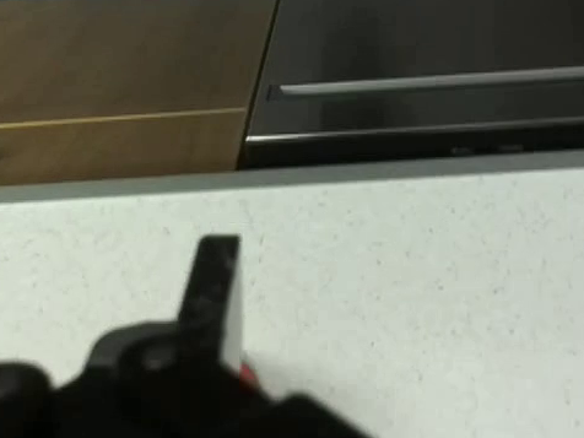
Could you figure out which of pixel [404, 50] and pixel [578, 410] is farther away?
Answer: Pixel [404, 50].
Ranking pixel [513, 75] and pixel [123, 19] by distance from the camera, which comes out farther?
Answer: Pixel [123, 19].
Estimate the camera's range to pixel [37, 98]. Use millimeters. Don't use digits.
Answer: Seven hundred eighty-seven millimetres.
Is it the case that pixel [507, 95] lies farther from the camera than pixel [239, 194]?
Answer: Yep.
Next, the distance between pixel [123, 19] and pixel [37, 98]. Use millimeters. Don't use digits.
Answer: Three hundred thirty-two millimetres.
